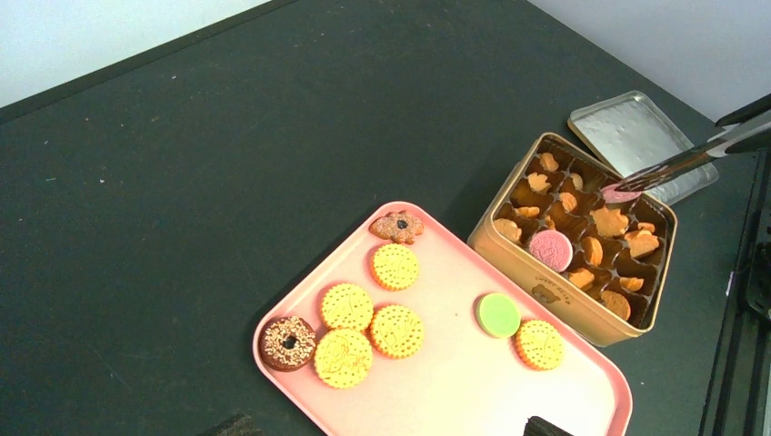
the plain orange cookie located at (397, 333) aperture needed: 49 mm.
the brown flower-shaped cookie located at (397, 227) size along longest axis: 49 mm.
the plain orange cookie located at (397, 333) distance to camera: 346 mm.
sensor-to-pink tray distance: 344 mm.
